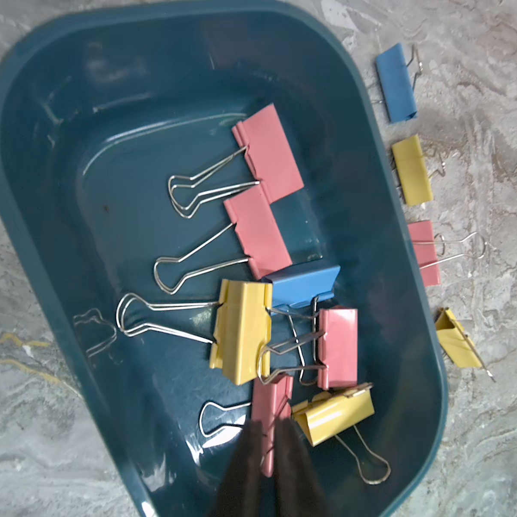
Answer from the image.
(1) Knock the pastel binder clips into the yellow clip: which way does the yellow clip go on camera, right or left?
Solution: right
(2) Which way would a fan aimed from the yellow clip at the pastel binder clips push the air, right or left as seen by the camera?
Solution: left
